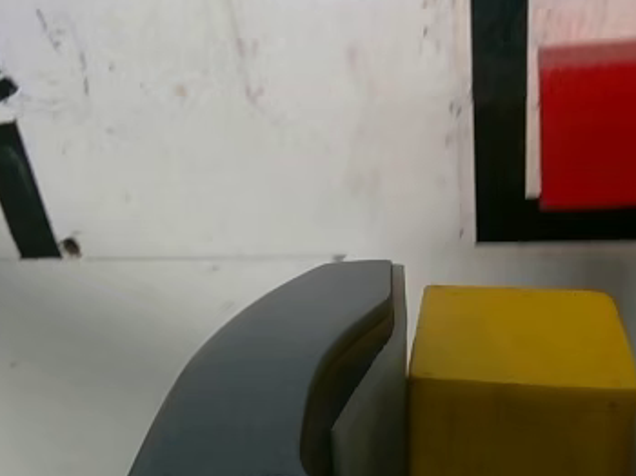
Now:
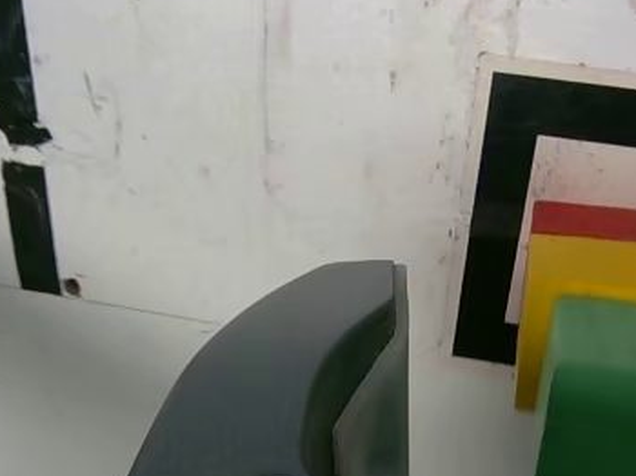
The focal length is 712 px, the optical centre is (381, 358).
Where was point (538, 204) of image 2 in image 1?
[543, 52]
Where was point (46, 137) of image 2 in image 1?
[11, 88]
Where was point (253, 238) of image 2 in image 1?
[244, 156]
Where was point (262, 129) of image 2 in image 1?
[231, 31]
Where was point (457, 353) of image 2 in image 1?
[481, 240]
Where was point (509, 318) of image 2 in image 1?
[530, 192]
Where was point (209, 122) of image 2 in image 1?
[175, 35]
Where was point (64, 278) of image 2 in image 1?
[61, 239]
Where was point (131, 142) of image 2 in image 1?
[99, 75]
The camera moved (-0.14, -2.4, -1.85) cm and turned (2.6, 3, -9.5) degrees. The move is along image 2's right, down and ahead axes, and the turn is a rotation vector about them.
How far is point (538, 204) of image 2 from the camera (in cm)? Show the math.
Same point in image 1: (543, 52)
Lens distortion: small
Corrected for the turn = (543, 52) rotated by (-2.6, -3, 9.5) degrees = (546, 120)
Disparity in y = 120 - 204 = -84 px
Pixels from centre = 120 - 358 = -238 px
Depth = (focal length * move down - pixels from centre * move ahead) / disparity = (712 * (-2.4) - (-238) * (-1.85)) / (-84) = (-1708.8 - 440.3) / (-84) = -2149.1 / (-84) = 25.6 cm
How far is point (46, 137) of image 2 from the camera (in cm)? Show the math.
Same point in image 1: (11, 88)
Lens distortion: small
Corrected for the turn = (11, 88) rotated by (-2.6, -3, 9.5) degrees = (18, 57)
Disparity in y = 57 - 137 = -80 px
Pixels from centre = 57 - 358 = -301 px
Depth = (focal length * move down - pixels from centre * move ahead) / disparity = (712 * (-2.4) - (-301) * (-1.85)) / (-80) = (-1708.8 - 556.85) / (-80) = -2265.65 / (-80) = 28.3 cm
